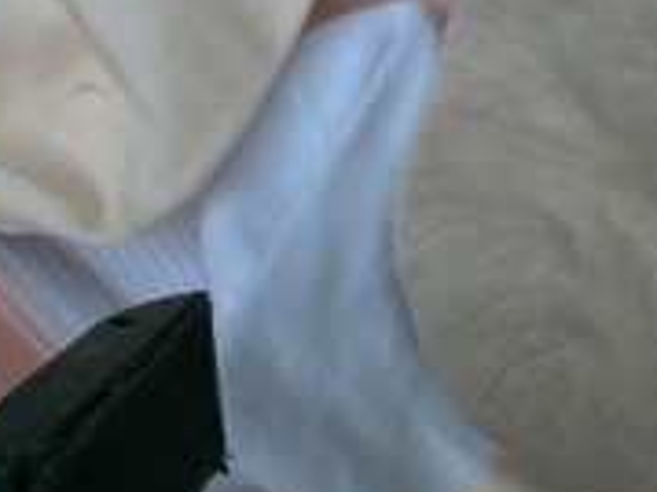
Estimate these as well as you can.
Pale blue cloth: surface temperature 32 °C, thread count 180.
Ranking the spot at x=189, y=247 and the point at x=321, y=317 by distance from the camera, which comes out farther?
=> the spot at x=189, y=247
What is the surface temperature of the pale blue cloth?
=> 32 °C
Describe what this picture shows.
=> A blurry close-up of beige, pale blue and tan pieces of cloth overlapping on a reddish-brown surface, with a dark black object at the lower left.
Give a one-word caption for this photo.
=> Fabrics
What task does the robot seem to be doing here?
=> It seems to be handling or sorting pieces of cloth.
